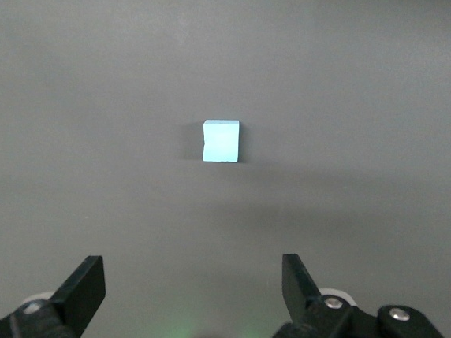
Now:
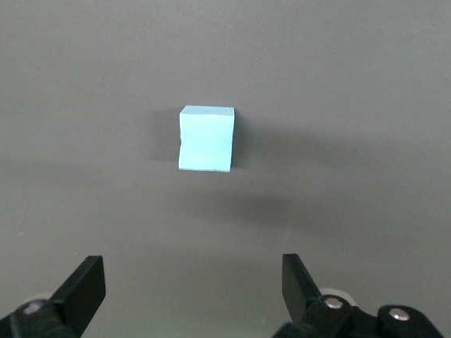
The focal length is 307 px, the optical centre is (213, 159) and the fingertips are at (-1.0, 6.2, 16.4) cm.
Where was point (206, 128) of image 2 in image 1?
[221, 133]
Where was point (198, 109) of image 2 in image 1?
[215, 122]
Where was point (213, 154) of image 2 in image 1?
[225, 151]
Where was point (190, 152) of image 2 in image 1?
[210, 149]
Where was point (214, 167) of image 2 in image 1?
[226, 159]
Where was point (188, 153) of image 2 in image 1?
[209, 150]
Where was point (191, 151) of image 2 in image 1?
[210, 149]
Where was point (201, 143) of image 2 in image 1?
[217, 143]
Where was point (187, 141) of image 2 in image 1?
[208, 142]
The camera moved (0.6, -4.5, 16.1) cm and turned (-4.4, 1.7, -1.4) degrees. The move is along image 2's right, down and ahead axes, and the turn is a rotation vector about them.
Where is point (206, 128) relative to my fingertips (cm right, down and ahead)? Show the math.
In image 1: (221, 133)
Lens distortion: small
Without the rotation = (221, 133) rotated by (4.4, -1.7, 1.4) degrees = (213, 109)
Parallax in y = 109 - 128 = -19 px
Pixels from centre = 109 - 159 = -50 px
Depth = (focal length * move down - pixels from centre * move ahead) / parallax = (307 * (-4.5) - (-50) * 16.1) / (-19) = (-1381.5 - (-805)) / (-19) = -576.5 / (-19) = 30.3 cm
Right of the camera = (x - centre x) * depth / focal length = (206 - 213) * 30.3 / 307 = -0.7 cm
Down from the camera = (y - centre y) * depth / focal length = (128 - 159) * 30.3 / 307 = -3.1 cm
Offset = (right, down, depth) - fingertips = (-0.7, -3.1, 30.3) - (-1.0, 6.2, 16.4) = (0.3, -9.3, 13.9) cm
Is that point where the fingertips would close? no
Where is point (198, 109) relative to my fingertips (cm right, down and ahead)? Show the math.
In image 1: (215, 122)
Lens distortion: small, but there's too little parallax to triangulate reliably
Estimated depth: about 33.3 cm
Right of the camera = (x - centre x) * depth / focal length = (198 - 213) * 33.3 / 307 = -1.6 cm
Down from the camera = (y - centre y) * depth / focal length = (109 - 159) * 33.3 / 307 = -5.4 cm
Offset = (right, down, depth) - fingertips = (-1.6, -5.4, 33.3) - (-1.0, 6.2, 16.4) = (-0.6, -11.6, 16.9) cm
Is that point where the fingertips would close? no
